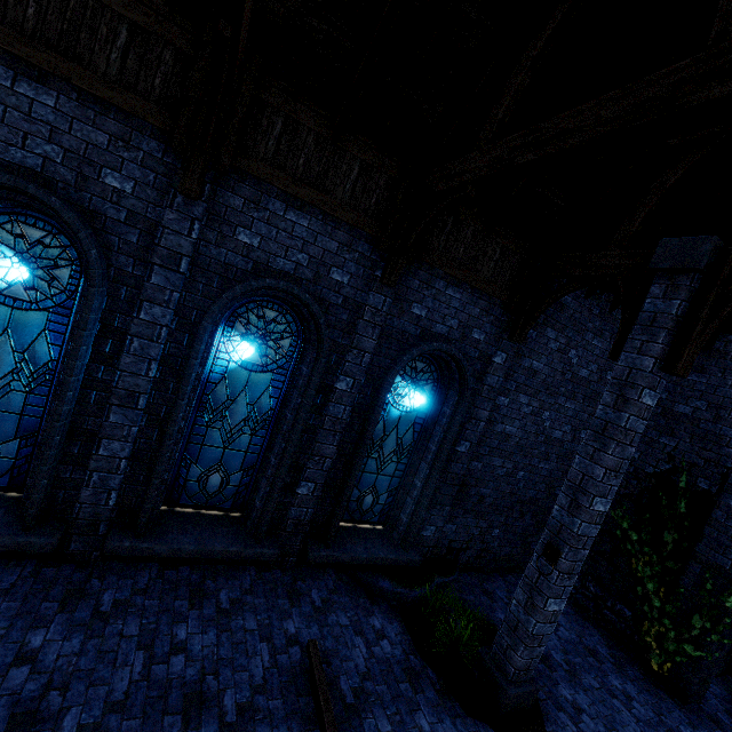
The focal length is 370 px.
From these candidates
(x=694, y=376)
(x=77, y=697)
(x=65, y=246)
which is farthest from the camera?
(x=694, y=376)

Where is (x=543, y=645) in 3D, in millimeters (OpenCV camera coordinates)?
(2583, 4062, 5316)

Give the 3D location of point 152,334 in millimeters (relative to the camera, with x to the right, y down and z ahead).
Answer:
(-2828, -417, 4852)

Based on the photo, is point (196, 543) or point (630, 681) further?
point (630, 681)

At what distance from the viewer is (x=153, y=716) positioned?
3.80 metres

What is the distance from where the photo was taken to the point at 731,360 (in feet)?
25.6

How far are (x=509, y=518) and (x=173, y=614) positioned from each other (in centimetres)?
709

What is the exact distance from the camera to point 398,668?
5402 mm

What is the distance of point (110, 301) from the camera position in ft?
15.2

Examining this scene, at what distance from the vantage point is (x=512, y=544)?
8.99 m

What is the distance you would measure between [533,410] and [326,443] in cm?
479

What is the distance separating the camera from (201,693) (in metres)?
4.16

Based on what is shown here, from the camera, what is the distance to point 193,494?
6.04 metres

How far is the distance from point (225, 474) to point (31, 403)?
280cm

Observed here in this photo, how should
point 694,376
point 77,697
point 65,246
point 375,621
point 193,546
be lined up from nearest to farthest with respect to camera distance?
1. point 77,697
2. point 65,246
3. point 193,546
4. point 375,621
5. point 694,376

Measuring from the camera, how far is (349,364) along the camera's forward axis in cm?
606

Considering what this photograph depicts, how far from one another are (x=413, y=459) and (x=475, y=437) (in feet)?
4.43

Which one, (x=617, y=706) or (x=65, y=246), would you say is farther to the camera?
(x=617, y=706)

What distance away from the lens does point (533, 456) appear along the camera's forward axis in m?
8.50

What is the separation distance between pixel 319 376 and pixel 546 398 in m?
5.41

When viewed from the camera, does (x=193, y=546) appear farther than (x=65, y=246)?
Yes

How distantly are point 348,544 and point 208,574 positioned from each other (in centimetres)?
239

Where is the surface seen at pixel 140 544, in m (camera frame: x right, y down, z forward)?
(-3.17, 2.51, 5.14)
